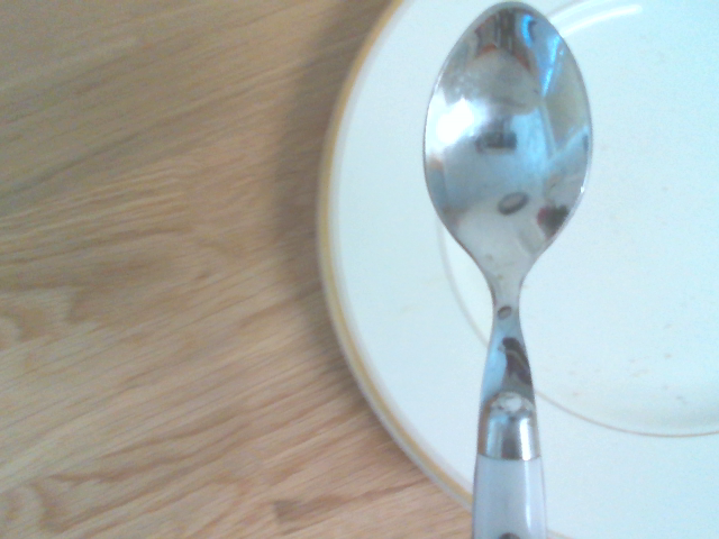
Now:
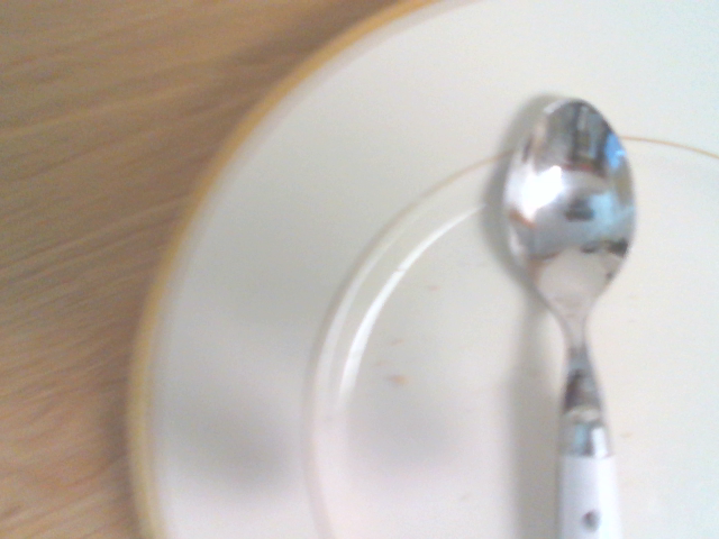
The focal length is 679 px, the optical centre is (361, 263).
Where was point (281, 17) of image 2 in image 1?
out of view
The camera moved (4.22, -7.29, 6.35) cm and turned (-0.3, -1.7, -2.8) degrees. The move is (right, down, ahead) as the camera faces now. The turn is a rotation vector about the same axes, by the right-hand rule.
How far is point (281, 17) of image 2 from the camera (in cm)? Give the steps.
In image 1: out of view, so can't triangulate
Depth ≈ 22.5 cm
